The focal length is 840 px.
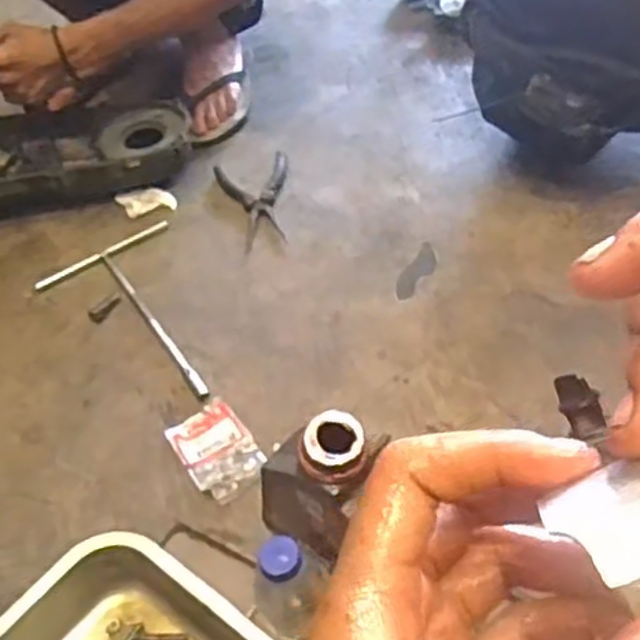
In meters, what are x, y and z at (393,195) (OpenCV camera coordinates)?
(0.105, -0.179, 1.203)

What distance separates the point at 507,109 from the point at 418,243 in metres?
0.234

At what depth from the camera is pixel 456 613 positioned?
0.721 feet

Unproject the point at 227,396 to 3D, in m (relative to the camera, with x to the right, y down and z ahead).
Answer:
(-0.108, 0.089, 0.979)

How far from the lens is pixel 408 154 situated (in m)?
1.267

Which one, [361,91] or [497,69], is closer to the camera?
[497,69]

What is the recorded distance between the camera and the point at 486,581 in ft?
0.740

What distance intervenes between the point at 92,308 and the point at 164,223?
179mm

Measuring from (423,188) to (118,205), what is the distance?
44.7cm

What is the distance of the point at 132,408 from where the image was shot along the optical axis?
3.244ft

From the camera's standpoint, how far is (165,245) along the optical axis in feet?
3.832

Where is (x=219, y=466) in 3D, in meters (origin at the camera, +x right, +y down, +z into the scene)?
(-0.108, 0.157, 0.903)

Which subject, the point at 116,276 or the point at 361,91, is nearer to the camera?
the point at 116,276

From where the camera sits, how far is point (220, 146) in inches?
51.66

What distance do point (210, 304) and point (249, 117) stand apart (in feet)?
1.328

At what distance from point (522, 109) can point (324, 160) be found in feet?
0.997

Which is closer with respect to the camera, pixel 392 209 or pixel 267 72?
pixel 392 209

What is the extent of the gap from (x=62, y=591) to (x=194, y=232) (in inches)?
21.46

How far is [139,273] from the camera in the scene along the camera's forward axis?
44.43 inches

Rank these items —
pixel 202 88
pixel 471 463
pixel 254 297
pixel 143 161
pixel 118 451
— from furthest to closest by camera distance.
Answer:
pixel 202 88, pixel 143 161, pixel 254 297, pixel 118 451, pixel 471 463

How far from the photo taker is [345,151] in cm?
128.2

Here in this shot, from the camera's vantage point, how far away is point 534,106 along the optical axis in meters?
1.109

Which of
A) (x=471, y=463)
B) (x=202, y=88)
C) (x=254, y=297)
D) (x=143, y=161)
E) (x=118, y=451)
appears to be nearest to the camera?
(x=471, y=463)
